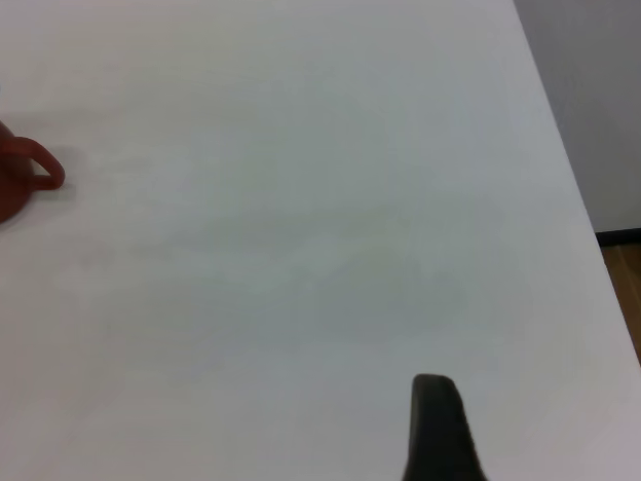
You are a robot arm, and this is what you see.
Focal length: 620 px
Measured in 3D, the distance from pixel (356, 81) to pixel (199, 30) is 18.4 centimeters.
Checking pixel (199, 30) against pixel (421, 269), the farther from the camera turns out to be pixel (199, 30).
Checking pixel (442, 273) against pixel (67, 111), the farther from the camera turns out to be pixel (67, 111).
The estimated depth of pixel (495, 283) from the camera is 53.1 centimeters.
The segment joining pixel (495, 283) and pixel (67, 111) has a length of 44.2 centimeters.
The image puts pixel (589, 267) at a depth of 53.9 centimeters.
